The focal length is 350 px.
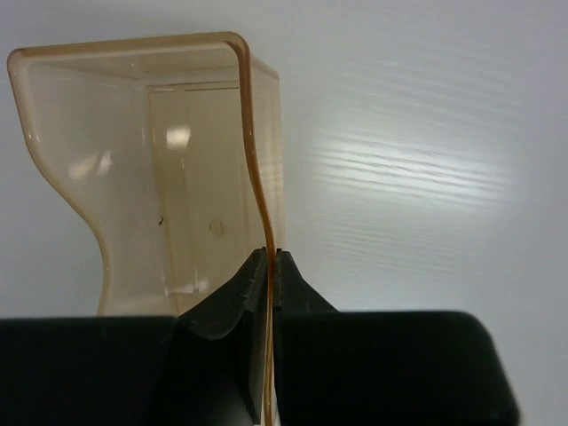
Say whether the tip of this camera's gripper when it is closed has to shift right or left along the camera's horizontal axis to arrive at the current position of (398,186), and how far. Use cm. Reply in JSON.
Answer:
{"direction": "right", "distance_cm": 6.7}

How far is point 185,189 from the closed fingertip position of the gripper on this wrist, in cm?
6.2

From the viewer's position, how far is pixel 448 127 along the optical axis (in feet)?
0.592

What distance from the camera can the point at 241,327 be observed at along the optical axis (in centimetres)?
6.8

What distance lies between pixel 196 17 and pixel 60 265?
0.154 metres

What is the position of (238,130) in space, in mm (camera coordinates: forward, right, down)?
(166, -23, -40)

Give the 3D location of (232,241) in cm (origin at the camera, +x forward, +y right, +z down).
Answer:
(18.1, -2.9, 1.5)

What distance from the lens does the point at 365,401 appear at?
29 mm

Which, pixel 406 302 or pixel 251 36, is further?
pixel 406 302

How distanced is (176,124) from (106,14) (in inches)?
2.47

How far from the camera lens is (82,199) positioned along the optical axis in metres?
0.174

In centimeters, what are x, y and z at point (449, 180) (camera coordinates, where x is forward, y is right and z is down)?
(18.7, 8.8, -1.8)

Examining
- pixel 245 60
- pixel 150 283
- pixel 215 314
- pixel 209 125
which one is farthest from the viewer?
pixel 150 283

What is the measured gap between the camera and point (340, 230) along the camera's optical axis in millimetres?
194

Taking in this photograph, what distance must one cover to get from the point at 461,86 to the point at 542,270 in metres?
0.117

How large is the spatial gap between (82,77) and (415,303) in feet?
0.701

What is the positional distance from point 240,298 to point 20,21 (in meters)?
0.181

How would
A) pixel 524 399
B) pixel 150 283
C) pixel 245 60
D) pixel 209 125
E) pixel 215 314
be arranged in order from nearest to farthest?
pixel 215 314, pixel 245 60, pixel 209 125, pixel 150 283, pixel 524 399

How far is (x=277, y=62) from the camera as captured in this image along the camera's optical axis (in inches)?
6.80

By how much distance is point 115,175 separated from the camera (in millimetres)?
181

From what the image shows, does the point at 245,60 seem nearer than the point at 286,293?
No

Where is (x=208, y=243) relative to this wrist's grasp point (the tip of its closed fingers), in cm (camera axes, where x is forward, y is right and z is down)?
(3.4, -3.5, -0.3)

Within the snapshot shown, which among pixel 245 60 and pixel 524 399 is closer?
pixel 245 60

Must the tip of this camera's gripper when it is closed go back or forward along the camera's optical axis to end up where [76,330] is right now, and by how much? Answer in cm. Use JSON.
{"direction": "back", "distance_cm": 11.6}

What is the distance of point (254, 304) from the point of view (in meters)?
0.088

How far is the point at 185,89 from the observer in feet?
0.533

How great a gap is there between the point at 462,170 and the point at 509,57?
0.195ft
